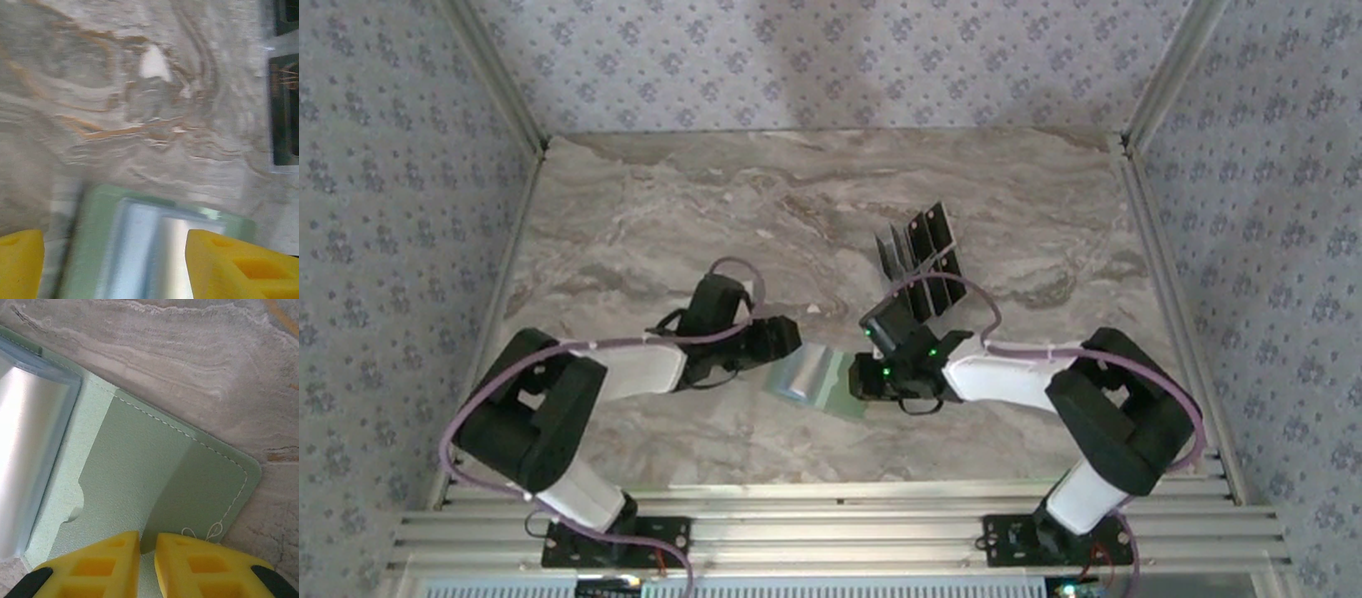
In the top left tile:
Q1. Approach-axis distance from fingertips to the credit cards seen at x=295, y=118, please.
A1. The credit cards seen at x=295, y=118: 4.8 in.

Q2. Given the wrist camera frame, should the end effector be moved up or down to point directly at the card holder seen at x=94, y=252?
A2. It has to go down to point at the card holder seen at x=94, y=252.

Q3. Gripper needs to go left or right to reach the credit cards seen at x=295, y=118?
A3. Looks like right.

Q4. Q: lateral offset of the card holder seen at x=94, y=252 from the end effector's fingertips.
A4. From here, 0.3 in left.

